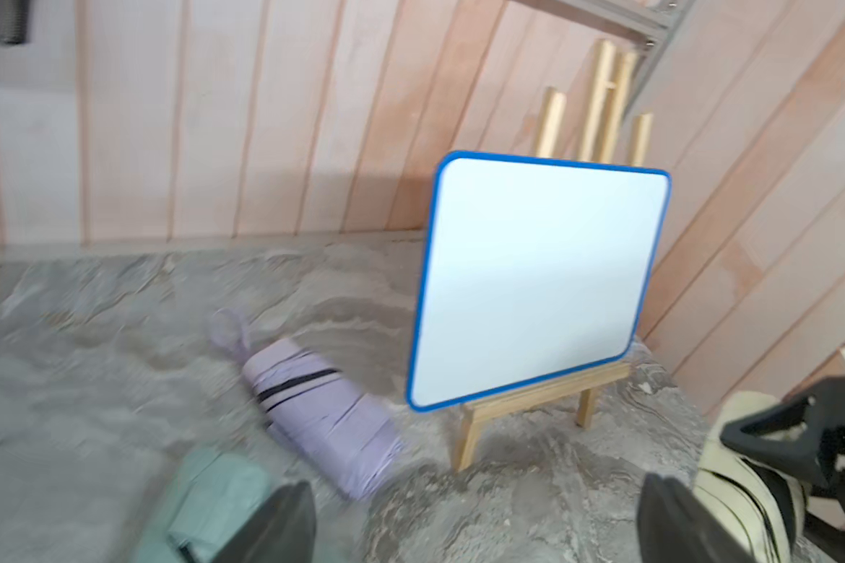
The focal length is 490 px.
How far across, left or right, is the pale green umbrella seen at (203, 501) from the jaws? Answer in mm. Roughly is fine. left by 191 millimeters
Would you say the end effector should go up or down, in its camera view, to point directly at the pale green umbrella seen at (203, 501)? down
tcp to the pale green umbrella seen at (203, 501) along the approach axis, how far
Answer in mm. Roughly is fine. 158 millimeters
